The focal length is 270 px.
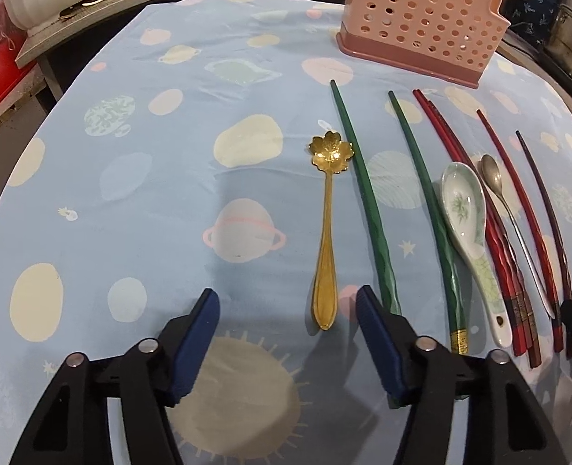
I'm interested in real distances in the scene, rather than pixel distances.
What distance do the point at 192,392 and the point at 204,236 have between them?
79 millimetres

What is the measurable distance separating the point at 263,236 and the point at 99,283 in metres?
0.096

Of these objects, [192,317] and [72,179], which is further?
[72,179]

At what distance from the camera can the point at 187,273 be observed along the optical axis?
12.8 centimetres

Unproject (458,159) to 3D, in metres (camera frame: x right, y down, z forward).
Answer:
(0.133, -0.055, 0.173)

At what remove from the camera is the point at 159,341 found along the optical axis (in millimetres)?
78

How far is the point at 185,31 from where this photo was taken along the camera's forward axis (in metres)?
0.240

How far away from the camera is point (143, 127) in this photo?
0.563 feet

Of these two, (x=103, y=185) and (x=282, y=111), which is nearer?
(x=103, y=185)

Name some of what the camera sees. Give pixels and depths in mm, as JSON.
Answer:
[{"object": "gold flower-bowled spoon", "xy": [327, 234], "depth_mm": 142}]

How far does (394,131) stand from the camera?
184 mm

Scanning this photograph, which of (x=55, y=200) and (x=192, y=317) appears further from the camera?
(x=55, y=200)

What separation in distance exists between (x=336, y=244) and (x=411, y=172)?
0.080 m

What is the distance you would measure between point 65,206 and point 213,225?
0.113 meters

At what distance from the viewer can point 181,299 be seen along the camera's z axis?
4.82 inches

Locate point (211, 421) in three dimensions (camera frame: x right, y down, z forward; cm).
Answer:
(-3.3, 8.6, 9.7)

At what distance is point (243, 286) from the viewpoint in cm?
12.7

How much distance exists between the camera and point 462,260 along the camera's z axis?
5.47 inches
